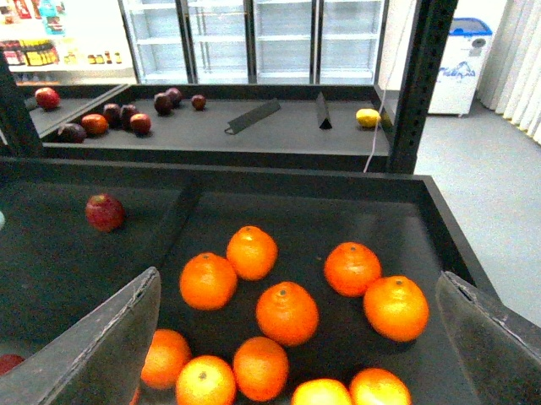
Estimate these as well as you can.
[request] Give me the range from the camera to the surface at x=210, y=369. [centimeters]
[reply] 41.5 cm
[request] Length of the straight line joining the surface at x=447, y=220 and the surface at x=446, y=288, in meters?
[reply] 0.676 m
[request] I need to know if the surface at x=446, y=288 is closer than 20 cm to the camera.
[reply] yes
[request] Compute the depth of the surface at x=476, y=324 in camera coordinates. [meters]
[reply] 0.083 m
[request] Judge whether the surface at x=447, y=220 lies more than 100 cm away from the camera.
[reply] no
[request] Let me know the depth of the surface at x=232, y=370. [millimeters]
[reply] 450 mm
